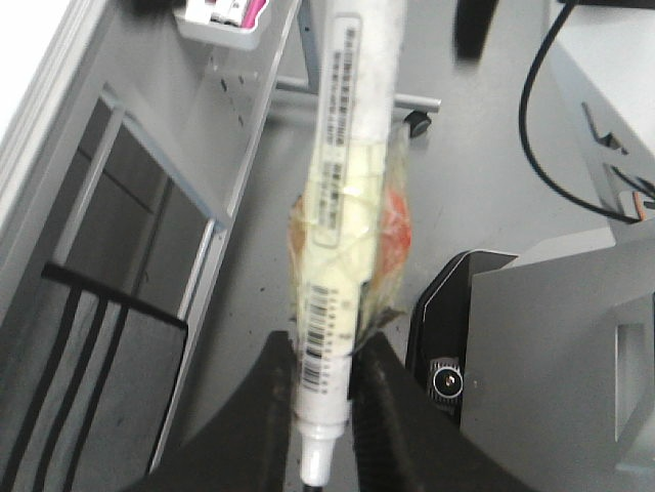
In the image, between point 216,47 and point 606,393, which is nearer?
point 606,393

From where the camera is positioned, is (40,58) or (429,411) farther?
(40,58)

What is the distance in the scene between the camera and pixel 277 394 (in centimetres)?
8.6

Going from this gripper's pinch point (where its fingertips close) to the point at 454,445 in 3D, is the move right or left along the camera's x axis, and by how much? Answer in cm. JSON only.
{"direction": "right", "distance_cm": 1.9}

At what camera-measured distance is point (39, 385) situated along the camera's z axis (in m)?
0.378

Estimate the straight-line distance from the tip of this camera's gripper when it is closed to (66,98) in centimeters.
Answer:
26.5

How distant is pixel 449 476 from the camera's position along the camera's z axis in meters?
0.065

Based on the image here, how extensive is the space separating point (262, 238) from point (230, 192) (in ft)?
1.429

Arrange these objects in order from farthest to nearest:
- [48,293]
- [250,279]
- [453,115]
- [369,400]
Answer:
1. [453,115]
2. [250,279]
3. [48,293]
4. [369,400]

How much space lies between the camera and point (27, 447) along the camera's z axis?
0.375 m

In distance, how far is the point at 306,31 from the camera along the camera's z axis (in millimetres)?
981

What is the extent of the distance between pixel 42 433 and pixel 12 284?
0.154m

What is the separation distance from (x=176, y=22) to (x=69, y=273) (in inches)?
10.06

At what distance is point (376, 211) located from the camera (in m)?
0.097

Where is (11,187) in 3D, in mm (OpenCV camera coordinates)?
(-173, -21, 279)

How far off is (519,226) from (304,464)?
42.21 inches

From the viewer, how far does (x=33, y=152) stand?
11.32 inches

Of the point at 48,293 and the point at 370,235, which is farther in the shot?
the point at 48,293

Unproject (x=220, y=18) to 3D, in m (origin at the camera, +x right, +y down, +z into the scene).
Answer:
(-0.103, -0.197, 0.485)

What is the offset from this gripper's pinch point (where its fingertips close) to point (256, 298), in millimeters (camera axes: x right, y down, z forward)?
(-155, 126, 977)

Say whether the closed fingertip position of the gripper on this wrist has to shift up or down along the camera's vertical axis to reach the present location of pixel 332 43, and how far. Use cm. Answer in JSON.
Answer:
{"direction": "up", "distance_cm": 6.6}

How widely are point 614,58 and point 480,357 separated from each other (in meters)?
0.511

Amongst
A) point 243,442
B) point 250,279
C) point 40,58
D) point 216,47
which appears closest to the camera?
point 243,442

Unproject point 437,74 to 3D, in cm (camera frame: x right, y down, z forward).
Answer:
(27.0, -37.3, 125.2)

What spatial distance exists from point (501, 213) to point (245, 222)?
0.575 metres

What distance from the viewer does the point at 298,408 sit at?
109 mm

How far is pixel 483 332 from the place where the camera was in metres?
0.789
